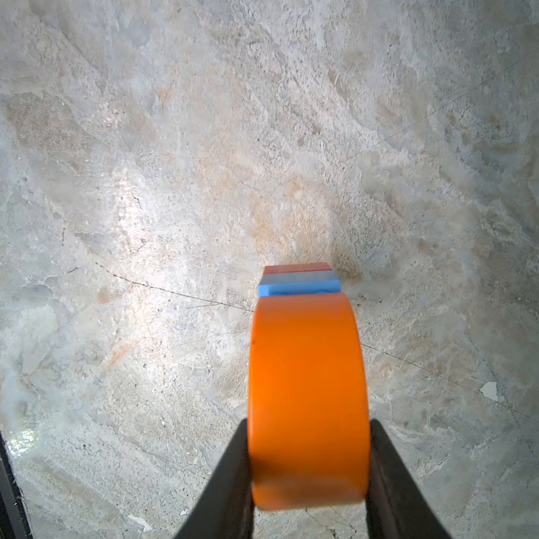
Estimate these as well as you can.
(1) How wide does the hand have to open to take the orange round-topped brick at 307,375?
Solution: I'd put it at 3.1 cm.
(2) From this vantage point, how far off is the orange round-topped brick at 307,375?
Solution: It's roughly 8.1 cm from the lens.
